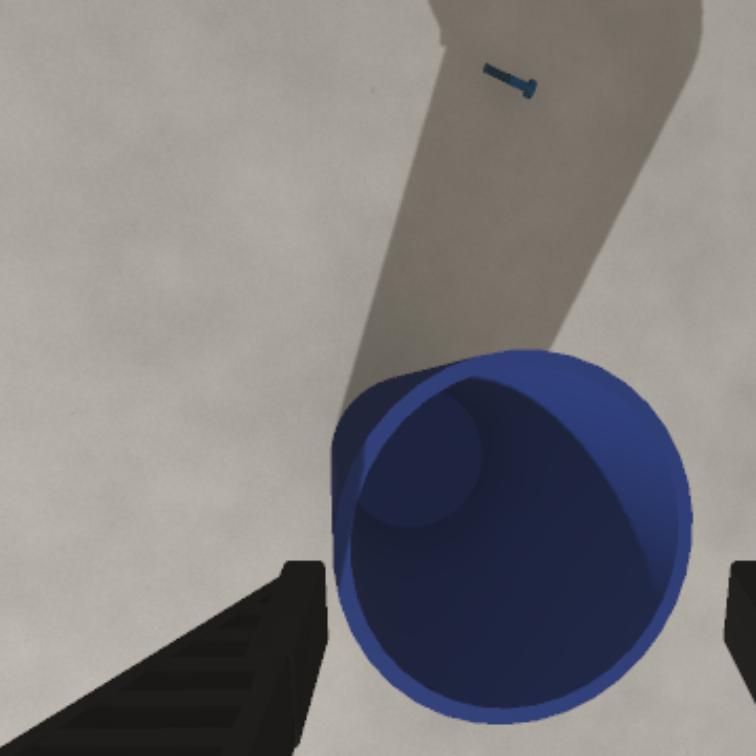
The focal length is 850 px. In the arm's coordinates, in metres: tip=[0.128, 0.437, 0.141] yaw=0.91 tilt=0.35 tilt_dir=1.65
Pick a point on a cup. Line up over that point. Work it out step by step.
Cup: at (507, 532)
Where the gripper would land: (402, 482)
Error right in the picture ≈ 0.021 m
Error up in the picture ≈ -0.008 m
Picture right, in the arm's axes = (cos(yaw), sin(yaw)) = (cos(0.91), sin(0.91)) = (0.614, 0.790)
Picture up, in the arm's axes = (-sin(yaw), cos(yaw)) = (-0.790, 0.614)
Move = error right * picture right + error up * picture up = 0.021 * (0.614, 0.790) + (-0.008) * (-0.790, 0.614) = (0.019, 0.012) m
New position = tip + move = (0.128, 0.437) + (0.019, 0.012) = (0.147, 0.449) m
Distance to move = sqrt(0.019^2 + 0.012^2) = 0.022 m
Already lined up (within 0.02 m)? 0.022 >= 0.02, so no
